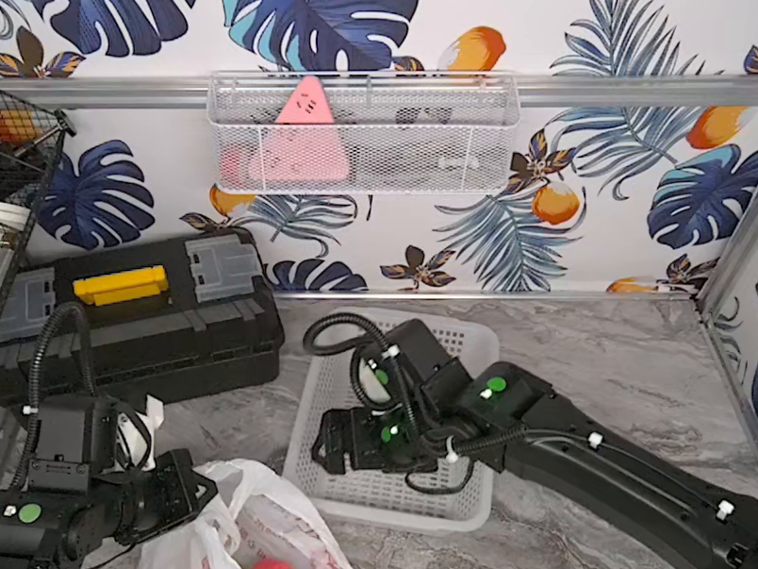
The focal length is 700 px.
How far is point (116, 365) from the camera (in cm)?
99.2
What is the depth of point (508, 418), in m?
0.561
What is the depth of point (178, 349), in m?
0.975
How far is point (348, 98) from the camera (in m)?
0.938
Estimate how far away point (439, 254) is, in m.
1.215
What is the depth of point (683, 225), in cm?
116.3
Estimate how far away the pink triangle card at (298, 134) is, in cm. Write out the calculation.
Edges: (298, 85), (298, 182)
True size ≈ 12.2 cm
Apparent size = 182 - 85 = 97 px
Depth = focal length · true size / apparent size = 700 · 12.2 / 97 = 88.0 cm
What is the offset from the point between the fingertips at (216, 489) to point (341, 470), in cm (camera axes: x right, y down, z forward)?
13.6, -2.6, -4.4
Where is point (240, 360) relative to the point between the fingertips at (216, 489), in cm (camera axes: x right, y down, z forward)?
-0.7, -14.5, 24.6
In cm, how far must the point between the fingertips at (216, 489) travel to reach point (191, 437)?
29.6
